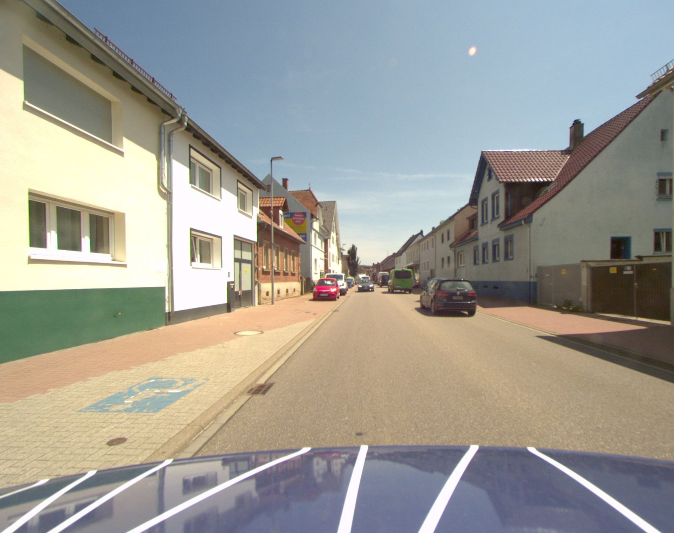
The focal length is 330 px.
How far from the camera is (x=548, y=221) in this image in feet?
50.4

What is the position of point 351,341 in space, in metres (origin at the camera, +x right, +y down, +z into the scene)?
(0.43, 2.02, 8.66)

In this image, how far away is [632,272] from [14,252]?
1547 cm

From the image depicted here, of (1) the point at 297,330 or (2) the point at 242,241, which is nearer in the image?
(1) the point at 297,330

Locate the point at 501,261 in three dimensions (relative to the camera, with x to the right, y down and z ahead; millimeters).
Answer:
(10135, -319, 19144)

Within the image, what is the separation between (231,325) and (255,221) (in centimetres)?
739

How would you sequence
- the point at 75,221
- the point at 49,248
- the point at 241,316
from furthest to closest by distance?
the point at 241,316 > the point at 75,221 > the point at 49,248

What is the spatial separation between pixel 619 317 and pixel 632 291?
3.36 ft

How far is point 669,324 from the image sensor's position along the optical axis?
8.32 m

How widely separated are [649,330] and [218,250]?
1461 cm

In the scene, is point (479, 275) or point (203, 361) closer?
point (203, 361)

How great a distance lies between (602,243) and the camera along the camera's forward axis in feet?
49.4

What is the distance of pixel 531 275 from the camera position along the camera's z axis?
614 inches

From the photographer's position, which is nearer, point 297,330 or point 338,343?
point 338,343

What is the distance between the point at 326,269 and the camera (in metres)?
42.4

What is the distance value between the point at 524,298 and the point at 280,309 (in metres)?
12.9

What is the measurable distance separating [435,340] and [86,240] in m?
8.75

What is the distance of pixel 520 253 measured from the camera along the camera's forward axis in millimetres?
16783

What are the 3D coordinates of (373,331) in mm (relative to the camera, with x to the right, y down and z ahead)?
(1192, 2050, 10067)

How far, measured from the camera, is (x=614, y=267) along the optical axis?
1150 cm

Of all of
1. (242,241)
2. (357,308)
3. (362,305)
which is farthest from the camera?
(362,305)

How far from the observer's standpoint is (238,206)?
16127 mm

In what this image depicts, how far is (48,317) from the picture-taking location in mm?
6730
